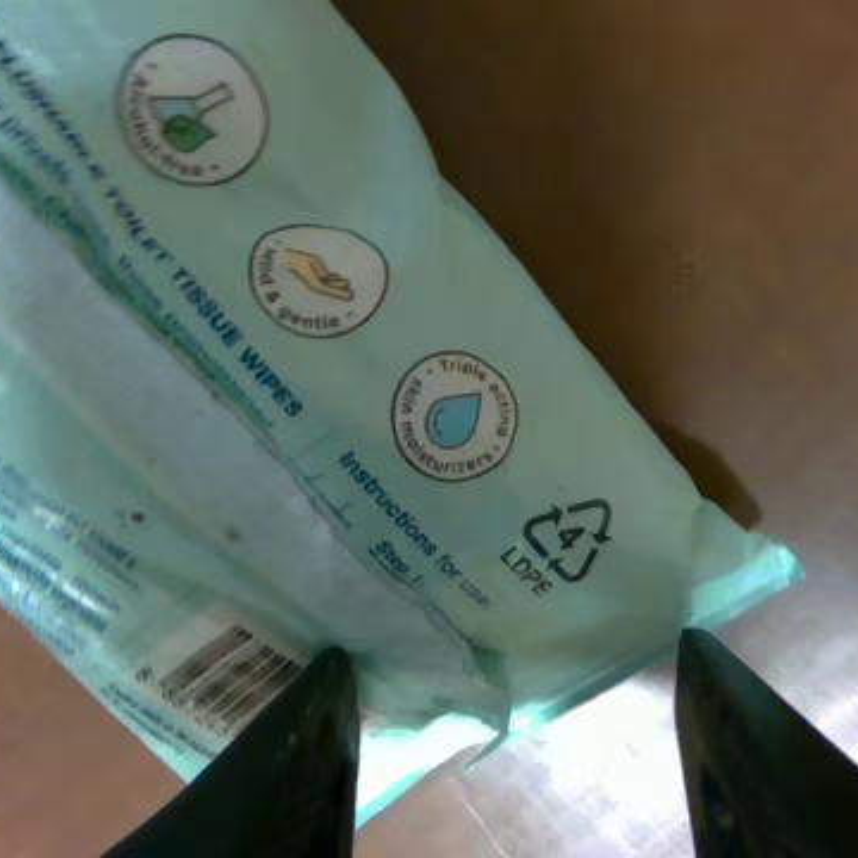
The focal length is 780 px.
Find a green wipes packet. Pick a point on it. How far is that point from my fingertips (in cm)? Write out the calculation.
Where the fingertips would meet: at (492, 709), depth ≈ 9.5 cm
Green wipes packet: at (191, 129), depth ≈ 7.6 cm
Ahead = object depth - fingertip depth = 7.6 - 9.5 = -1.9 cm
Right of the fingertips ≈ -3.0 cm
Down from the fingertips ≈ -6.4 cm
Distance = √(ahead² + right² + down²) = √((-1.9)² + (-3.0)² + (-6.4)²) = 7.3 cm
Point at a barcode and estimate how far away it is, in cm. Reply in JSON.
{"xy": [239, 670], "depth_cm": 9.1}
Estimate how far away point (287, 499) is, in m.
0.09
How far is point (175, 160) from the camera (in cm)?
7.6
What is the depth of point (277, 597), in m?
0.09
